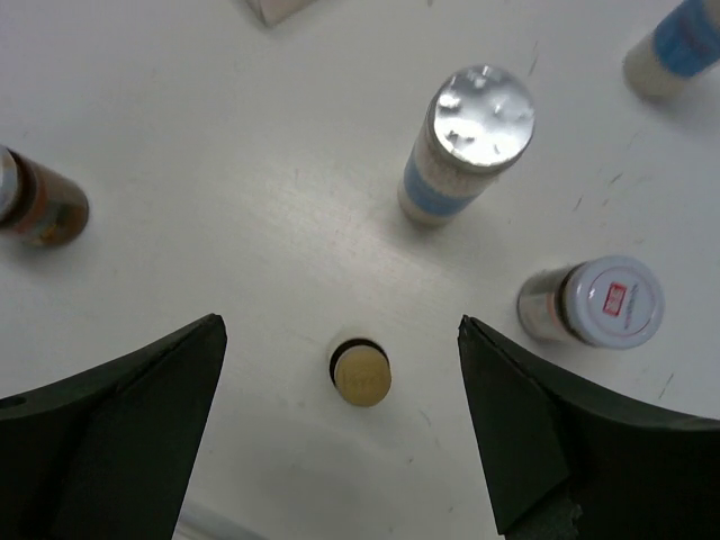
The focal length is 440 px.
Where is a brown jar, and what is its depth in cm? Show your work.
Pixel: (43, 207)
Edge pixels: (17, 237), (50, 171)
Span in the image = sqrt((50 - 17)^2 + (237 - 171)^2) = 74 px
Actual span ≈ 5.3 cm
Depth = focal length * actual span / span in the image = 440 * 5.3 / 74 = 31.5 cm
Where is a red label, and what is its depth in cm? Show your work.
Pixel: (615, 293)
Edge pixels: (610, 314), (619, 284)
Span in the image = sqrt((619 - 610)^2 + (314 - 284)^2) = 31 px
Actual span ≈ 2.1 cm
Depth = focal length * actual span / span in the image = 440 * 2.1 / 31 = 29.8 cm
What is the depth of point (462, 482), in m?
0.361
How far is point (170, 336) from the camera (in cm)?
12.0
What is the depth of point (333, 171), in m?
0.384
